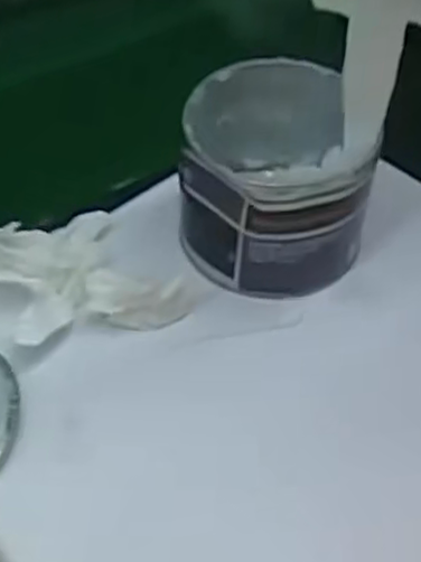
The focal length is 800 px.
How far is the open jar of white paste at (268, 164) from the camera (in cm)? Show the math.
Endpoints: (280, 58), (280, 299)
Actual span ≈ 16.7 cm
Span in pixels = 299 - 58 = 241 px
Distance = focal length × actual span / span in pixels = 800 × 16.7 / 241 = 55.4 cm
